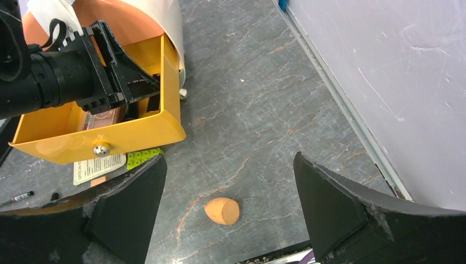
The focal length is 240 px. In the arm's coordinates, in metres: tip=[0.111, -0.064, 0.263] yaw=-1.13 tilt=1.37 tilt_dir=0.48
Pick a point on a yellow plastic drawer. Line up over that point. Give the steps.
Yellow plastic drawer: at (43, 145)
Where the gripper would land: (263, 217)
Offset right in the picture: about -0.277 m
Offset up in the picture: about 0.078 m
Picture right, in the arm's axes = (cos(yaw), sin(yaw)) = (cos(-1.13), sin(-1.13)) = (0.427, -0.904)
Picture up, in the arm's axes = (-sin(yaw), cos(yaw)) = (0.904, 0.427)
Move = offset right * picture right + offset up * picture up = -0.277 * (0.427, -0.904) + 0.078 * (0.904, 0.427) = (-0.048, 0.284) m
Goal = tip + move = (0.111, -0.064) + (-0.048, 0.284) = (0.063, 0.220) m
Length of the move = sqrt((-0.048)^2 + 0.284^2) = 0.288 m
Lined up before the move (within 0.02 m)? 0.288 >= 0.02, so no
